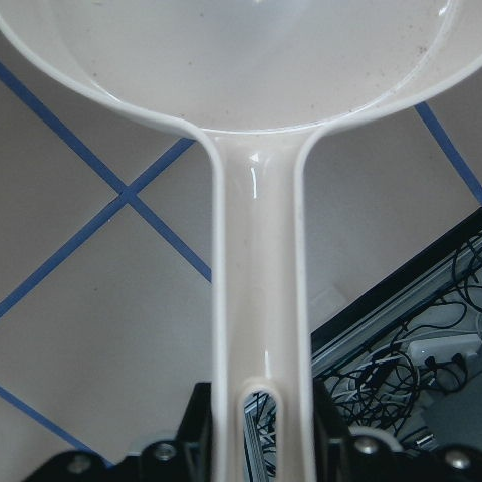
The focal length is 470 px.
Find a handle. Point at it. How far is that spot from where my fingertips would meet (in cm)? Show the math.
Where the fingertips would meet: at (256, 410), depth: about 16.0 cm
Handle: at (261, 330), depth: about 15.9 cm
Ahead = object depth - fingertip depth = 15.9 - 16.0 = -0.1 cm
Right of the fingertips: about 0.2 cm
Down from the fingertips: about -2.8 cm
Distance = sqrt(ahead^2 + right^2 + down^2) = sqrt((-0.1)^2 + 0.2^2 + (-2.8)^2) = 2.8 cm
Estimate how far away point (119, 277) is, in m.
0.435
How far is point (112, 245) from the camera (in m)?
0.422
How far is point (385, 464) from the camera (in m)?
0.102
